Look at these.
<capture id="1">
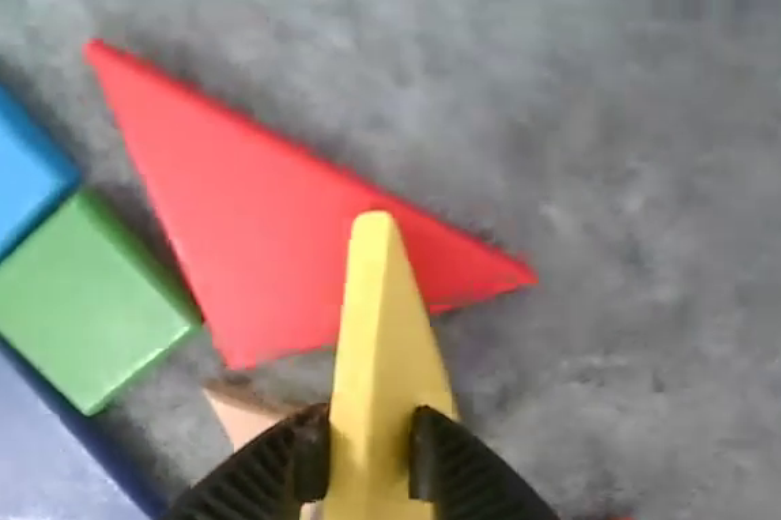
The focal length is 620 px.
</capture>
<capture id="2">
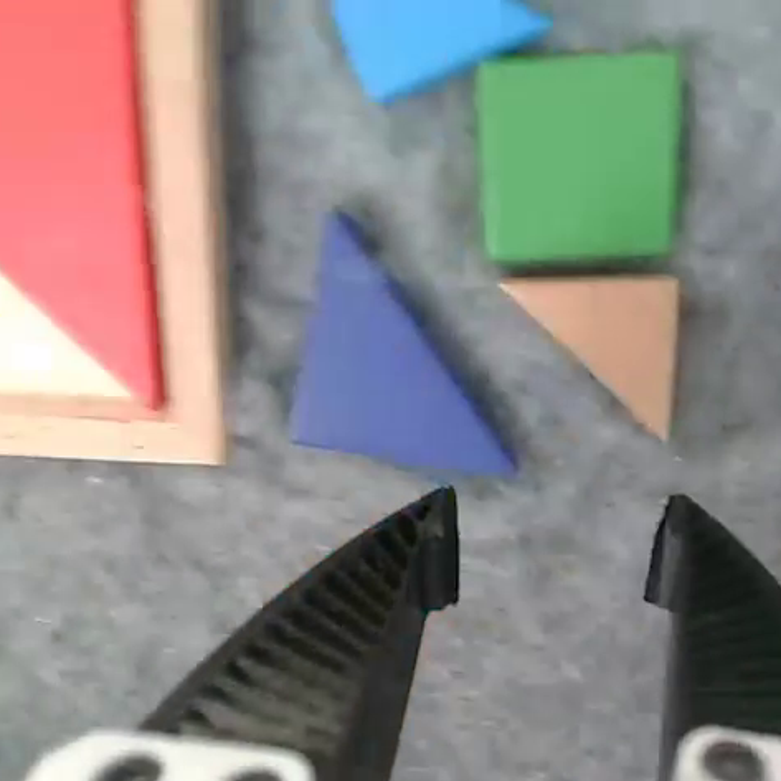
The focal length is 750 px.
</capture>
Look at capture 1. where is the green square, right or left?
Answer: left
